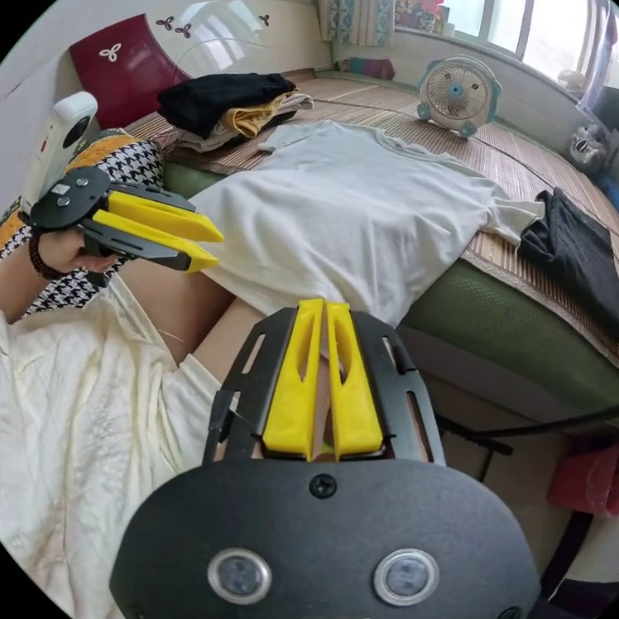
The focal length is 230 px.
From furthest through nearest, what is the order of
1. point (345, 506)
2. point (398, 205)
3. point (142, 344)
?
point (398, 205)
point (142, 344)
point (345, 506)

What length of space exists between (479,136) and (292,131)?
2.759 feet

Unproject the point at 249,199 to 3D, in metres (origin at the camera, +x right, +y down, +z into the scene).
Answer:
(-0.088, -0.156, 0.307)

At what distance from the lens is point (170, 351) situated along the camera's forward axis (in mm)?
297

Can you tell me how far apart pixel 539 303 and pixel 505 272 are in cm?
8.9

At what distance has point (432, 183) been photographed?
1.525 ft

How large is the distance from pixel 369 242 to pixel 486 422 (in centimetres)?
89.1

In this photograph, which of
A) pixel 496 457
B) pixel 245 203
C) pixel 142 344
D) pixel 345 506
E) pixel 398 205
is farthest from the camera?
pixel 496 457

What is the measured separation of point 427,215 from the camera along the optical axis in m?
0.407

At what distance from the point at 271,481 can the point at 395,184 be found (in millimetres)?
568

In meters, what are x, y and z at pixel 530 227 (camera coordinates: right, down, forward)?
(0.493, -0.189, 0.351)

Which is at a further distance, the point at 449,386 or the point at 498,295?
the point at 449,386

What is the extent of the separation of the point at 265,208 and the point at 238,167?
0.357 metres

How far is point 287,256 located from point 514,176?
82.7 centimetres

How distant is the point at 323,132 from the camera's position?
1.963 ft

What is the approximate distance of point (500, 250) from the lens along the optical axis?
35.8 centimetres

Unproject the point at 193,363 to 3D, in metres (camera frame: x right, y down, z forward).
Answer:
(-0.141, 0.065, 0.258)

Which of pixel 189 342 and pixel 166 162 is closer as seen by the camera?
pixel 189 342

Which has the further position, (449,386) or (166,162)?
(449,386)

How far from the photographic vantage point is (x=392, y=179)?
474mm

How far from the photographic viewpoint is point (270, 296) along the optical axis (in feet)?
0.868

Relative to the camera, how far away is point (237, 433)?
0.206 feet

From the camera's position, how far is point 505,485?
0.532 metres
